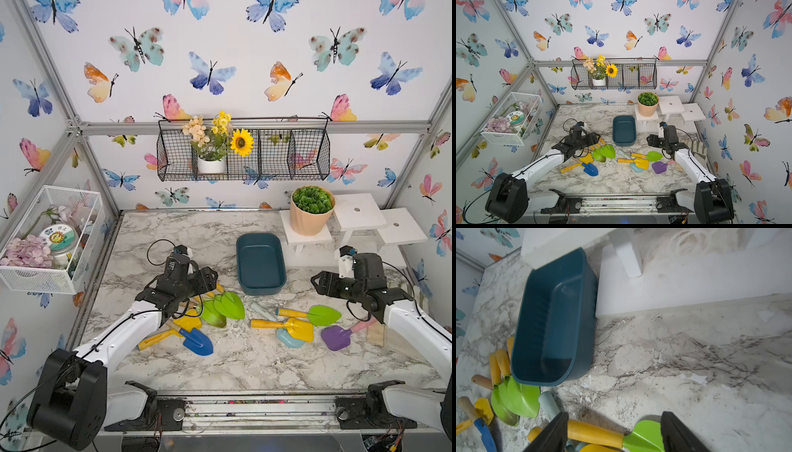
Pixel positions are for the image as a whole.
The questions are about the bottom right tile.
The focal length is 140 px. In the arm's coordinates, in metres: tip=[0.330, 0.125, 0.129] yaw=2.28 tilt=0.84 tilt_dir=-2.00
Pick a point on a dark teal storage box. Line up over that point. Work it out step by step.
Dark teal storage box: at (553, 318)
Spot straight below the gripper: (646, 403)
Error right in the picture ≈ -0.215 m
Error up in the picture ≈ 0.170 m
Picture right, in the arm's axes = (cos(yaw), sin(yaw)) = (cos(2.28), sin(2.28)) = (-0.651, 0.759)
Picture up, in the arm's axes = (-sin(yaw), cos(yaw)) = (-0.759, -0.651)
Move = error right × picture right + error up × picture up = -0.215 × (-0.651, 0.759) + 0.170 × (-0.759, -0.651) = (0.011, -0.274) m
Goal = tip + move = (0.330, 0.125) + (0.011, -0.274) = (0.341, -0.149) m
Length of the move = √(0.011² + (-0.274)²) = 0.274 m
Lined up already (within 0.02 m)? 0.274 ≥ 0.02, so no
